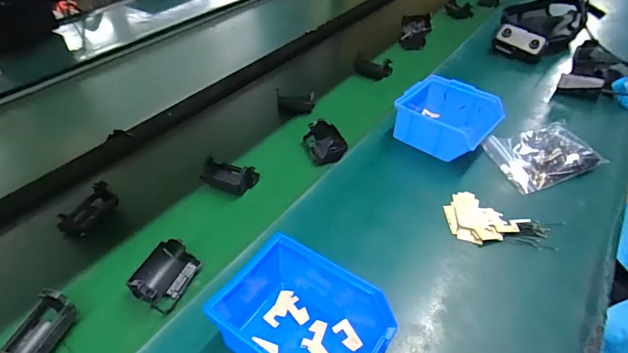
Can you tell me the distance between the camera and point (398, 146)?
63.3cm

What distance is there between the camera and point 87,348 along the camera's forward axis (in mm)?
384

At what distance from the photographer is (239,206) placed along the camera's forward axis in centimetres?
54.3

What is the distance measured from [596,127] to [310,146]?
1.542 feet

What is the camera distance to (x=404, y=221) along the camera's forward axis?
1.703ft

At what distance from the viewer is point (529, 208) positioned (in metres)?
0.538

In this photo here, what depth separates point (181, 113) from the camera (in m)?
0.708

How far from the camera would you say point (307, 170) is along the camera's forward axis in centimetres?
59.2

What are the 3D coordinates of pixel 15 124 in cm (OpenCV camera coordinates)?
(-57.3, -9.9, 74.4)

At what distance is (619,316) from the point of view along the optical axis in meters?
0.628

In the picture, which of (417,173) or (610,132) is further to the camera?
(610,132)

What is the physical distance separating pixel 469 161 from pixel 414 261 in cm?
20.4

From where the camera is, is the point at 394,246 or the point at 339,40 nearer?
the point at 394,246

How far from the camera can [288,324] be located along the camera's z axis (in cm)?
39.9

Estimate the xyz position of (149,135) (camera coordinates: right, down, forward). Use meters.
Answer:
(-0.280, -0.069, 0.665)

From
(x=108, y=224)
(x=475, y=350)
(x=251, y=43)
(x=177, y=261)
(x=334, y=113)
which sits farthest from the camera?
(x=251, y=43)

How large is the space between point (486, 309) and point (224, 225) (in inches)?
12.78

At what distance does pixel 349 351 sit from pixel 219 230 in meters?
0.228

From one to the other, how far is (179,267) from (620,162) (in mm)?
615

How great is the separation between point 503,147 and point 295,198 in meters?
0.320

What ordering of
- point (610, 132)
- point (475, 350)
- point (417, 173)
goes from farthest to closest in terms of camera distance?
point (610, 132), point (417, 173), point (475, 350)

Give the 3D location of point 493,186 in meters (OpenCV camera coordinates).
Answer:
(0.251, 0.014, 0.564)

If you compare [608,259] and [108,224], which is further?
[108,224]
